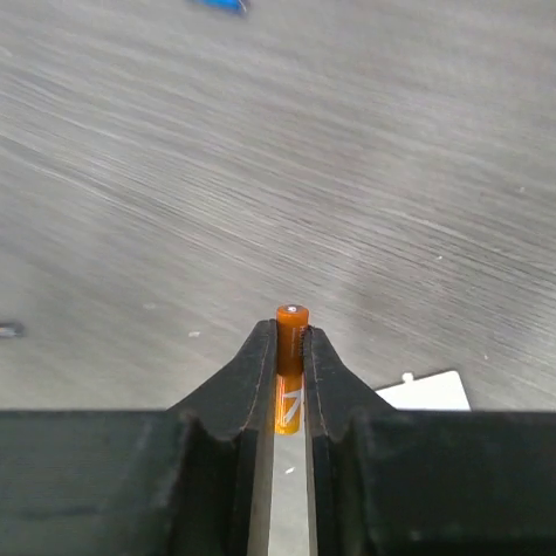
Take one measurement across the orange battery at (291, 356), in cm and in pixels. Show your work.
Actual span ≈ 4.3 cm
Edges: (291, 433), (292, 305)
Apparent span = √((292 - 291)² + (433 - 305)²) = 128 px
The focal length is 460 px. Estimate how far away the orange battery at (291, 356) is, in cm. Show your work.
Distance = focal length × actual span / apparent span = 460 × 4.3 / 128 = 15.5 cm
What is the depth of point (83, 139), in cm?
28.9
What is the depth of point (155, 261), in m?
0.276
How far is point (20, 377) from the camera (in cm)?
31.2
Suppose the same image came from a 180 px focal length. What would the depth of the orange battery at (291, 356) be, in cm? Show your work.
Distance = focal length × actual span / apparent span = 180 × 4.3 / 128 = 6.0 cm
